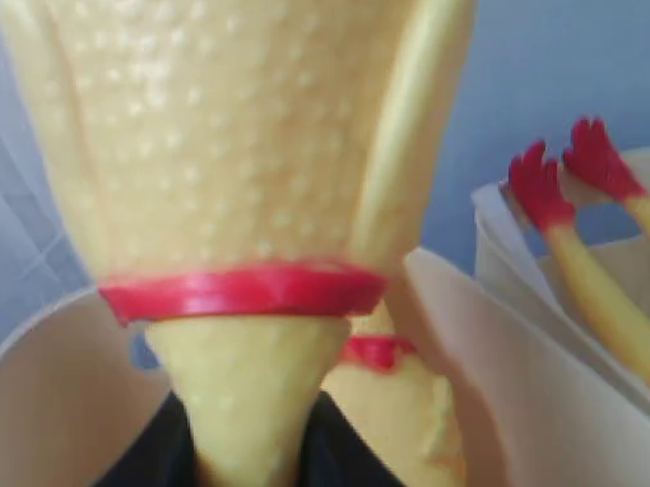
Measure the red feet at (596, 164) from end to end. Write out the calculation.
True size ≈ 4.1 cm
Opposite edges: (573, 127), (620, 202)
Size in pixels = sqrt((620 - 573)^2 + (202 - 127)^2) = 89 px
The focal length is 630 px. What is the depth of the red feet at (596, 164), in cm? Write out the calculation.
Depth = focal length * true size / size in pixels = 630 * 4.1 / 89 = 29.0 cm
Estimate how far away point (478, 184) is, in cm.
54.2
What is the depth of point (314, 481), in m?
0.083
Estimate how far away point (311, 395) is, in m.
0.097
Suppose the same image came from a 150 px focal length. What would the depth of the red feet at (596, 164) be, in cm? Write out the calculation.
Depth = focal length * true size / size in pixels = 150 * 4.1 / 89 = 6.9 cm
